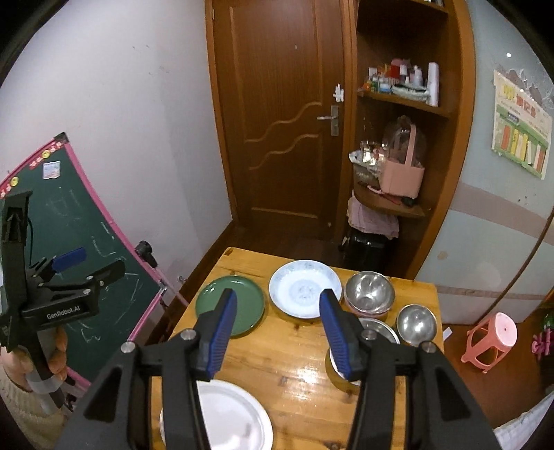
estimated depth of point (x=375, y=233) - 1.08 meters
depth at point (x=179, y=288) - 1.26 meters
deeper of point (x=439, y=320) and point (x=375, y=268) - Point (x=375, y=268)
